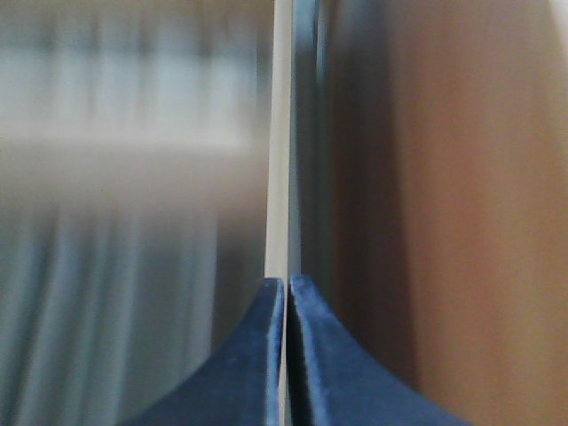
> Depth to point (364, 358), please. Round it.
3 in, roughly.
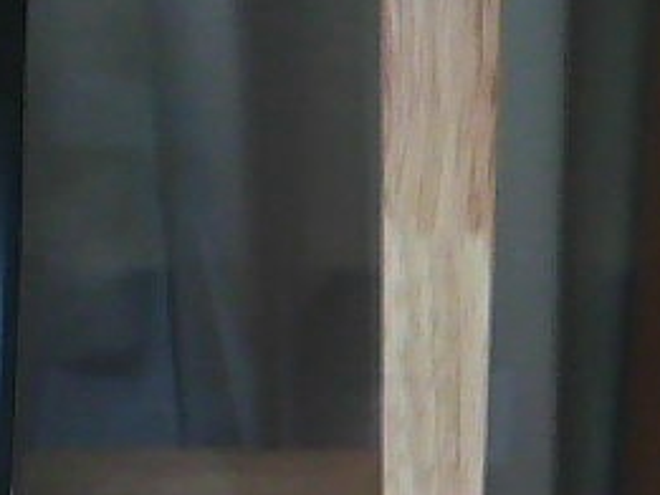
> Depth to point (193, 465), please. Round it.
23 in, roughly.
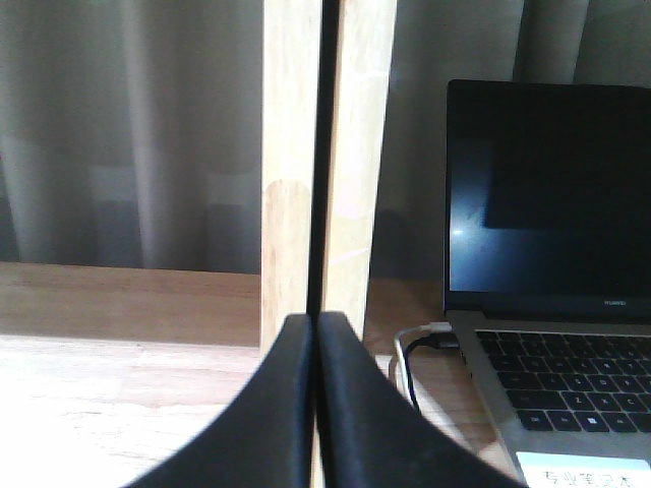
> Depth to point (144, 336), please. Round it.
17 in, roughly.
